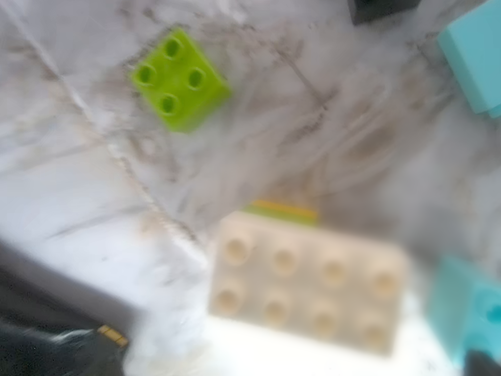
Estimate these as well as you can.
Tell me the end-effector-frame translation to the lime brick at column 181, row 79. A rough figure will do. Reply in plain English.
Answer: Approximately 0.05 metres to the left, 0.05 metres up and 0.09 metres forward.
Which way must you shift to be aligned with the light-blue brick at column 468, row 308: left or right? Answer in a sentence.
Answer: For the light-blue brick at column 468, row 308, it's right.
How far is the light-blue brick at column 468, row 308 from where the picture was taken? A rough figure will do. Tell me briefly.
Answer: Estimated at 0.13 metres.
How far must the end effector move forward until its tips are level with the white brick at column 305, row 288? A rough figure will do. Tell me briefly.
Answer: Estimated 0.02 metres.
